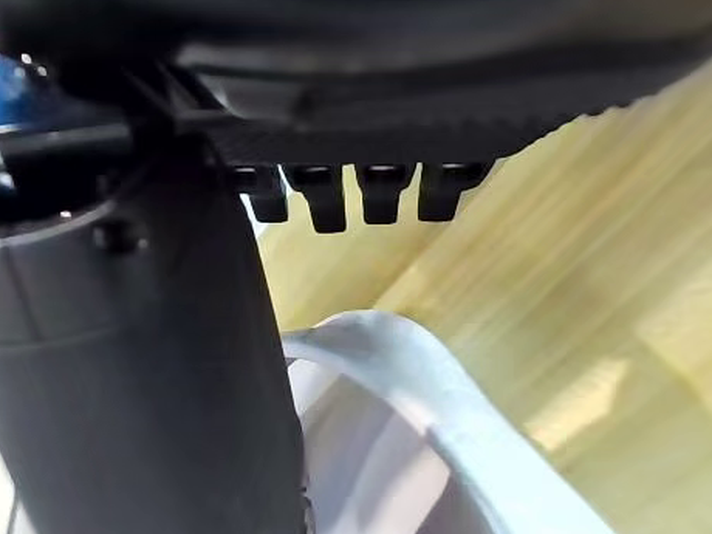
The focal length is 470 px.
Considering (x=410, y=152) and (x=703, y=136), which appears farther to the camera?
(x=703, y=136)

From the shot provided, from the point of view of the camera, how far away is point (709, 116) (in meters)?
0.119

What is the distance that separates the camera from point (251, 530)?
6.8 centimetres

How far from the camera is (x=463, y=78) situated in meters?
0.054

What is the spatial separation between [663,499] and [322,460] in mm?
114

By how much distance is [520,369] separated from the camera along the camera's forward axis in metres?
0.121

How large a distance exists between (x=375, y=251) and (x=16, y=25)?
0.531 feet

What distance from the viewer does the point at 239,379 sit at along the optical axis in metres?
0.064

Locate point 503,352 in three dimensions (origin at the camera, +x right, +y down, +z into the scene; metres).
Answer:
(0.040, 0.023, 0.129)

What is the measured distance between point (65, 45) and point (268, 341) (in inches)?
1.78

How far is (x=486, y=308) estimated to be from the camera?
0.145 metres

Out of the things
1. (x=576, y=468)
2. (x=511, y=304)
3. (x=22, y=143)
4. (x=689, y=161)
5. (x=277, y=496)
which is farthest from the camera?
(x=511, y=304)

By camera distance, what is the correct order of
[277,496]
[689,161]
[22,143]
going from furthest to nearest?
[689,161] > [277,496] > [22,143]

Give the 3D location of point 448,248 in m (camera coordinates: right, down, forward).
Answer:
(0.036, -0.007, 0.182)

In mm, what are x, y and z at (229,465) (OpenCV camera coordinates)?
(-17, 27, 62)

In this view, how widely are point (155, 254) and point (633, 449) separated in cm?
9.2

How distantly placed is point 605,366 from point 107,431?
0.098 metres

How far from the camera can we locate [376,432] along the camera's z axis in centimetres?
15.2

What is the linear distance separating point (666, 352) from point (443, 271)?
8.7 centimetres

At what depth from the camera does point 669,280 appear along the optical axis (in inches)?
4.02

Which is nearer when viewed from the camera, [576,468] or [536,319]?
[576,468]

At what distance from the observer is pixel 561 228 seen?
0.140 meters

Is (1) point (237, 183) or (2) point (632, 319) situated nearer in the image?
(1) point (237, 183)
